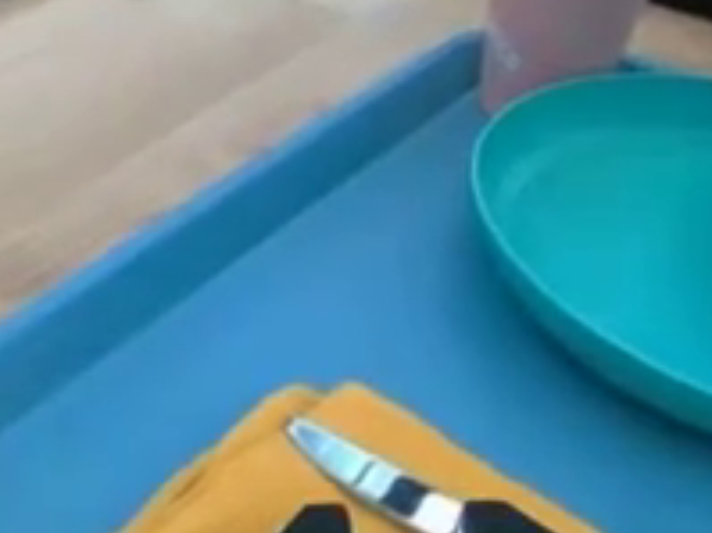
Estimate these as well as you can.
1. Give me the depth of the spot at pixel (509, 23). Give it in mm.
Maybe 536 mm.
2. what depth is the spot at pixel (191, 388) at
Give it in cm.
About 37.2 cm.
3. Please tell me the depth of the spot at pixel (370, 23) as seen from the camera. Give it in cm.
Around 64.9 cm.
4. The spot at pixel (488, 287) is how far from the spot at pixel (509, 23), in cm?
About 15.0 cm.
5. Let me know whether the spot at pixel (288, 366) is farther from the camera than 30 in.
no
